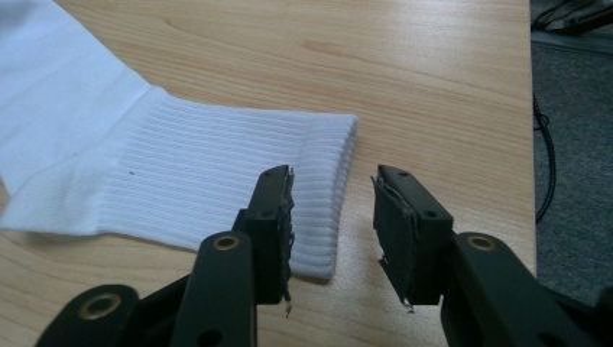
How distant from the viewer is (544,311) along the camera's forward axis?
50 mm

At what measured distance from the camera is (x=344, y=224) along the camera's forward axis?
0.131 meters

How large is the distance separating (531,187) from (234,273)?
5.19 inches

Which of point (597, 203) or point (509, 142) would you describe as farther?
point (597, 203)

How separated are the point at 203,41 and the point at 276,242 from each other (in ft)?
0.510

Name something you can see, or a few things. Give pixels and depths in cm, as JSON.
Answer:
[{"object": "ribbed cuff", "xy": [217, 174], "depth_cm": 14.5}]

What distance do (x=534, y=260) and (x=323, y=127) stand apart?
0.331 ft

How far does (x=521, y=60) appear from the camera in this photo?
0.529 feet

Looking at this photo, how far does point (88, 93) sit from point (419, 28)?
0.188m

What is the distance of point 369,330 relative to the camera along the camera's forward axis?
4.47 inches

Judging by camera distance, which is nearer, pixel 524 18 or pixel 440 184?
pixel 440 184

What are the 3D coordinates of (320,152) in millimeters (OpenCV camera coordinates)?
(6, -9, 139)

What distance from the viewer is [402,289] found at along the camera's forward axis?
3.13 inches

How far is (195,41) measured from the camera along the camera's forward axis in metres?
0.185

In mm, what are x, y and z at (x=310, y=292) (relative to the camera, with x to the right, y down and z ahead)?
(2, 46, 120)

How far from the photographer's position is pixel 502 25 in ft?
0.565

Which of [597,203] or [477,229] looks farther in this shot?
[597,203]

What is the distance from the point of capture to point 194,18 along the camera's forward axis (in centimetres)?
19.4
